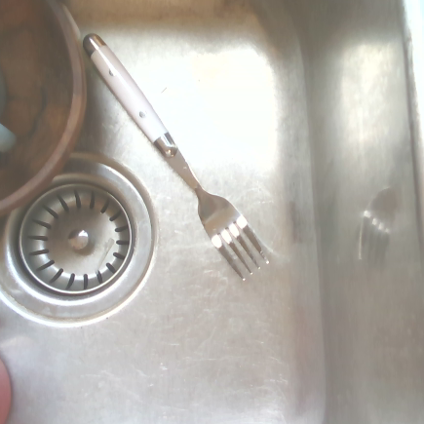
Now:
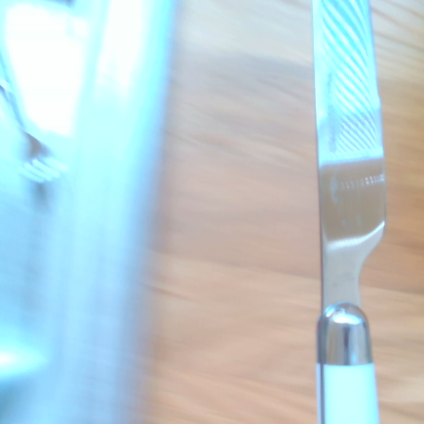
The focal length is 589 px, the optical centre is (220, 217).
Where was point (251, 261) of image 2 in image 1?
out of view
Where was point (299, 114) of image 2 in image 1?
out of view
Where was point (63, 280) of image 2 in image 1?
out of view
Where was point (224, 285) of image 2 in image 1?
out of view
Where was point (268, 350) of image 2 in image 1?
out of view
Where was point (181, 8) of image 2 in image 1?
out of view
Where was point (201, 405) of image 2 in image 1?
out of view
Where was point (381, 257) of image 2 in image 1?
out of view
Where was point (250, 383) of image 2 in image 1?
out of view
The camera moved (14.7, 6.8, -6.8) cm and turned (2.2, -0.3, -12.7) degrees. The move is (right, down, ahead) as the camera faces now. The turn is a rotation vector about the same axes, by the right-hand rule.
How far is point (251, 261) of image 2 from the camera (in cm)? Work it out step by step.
In image 1: out of view, so can't triangulate
Depth by eye: about 26.8 cm
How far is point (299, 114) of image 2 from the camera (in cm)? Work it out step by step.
In image 1: out of view, so can't triangulate
Depth by eye: about 27.6 cm
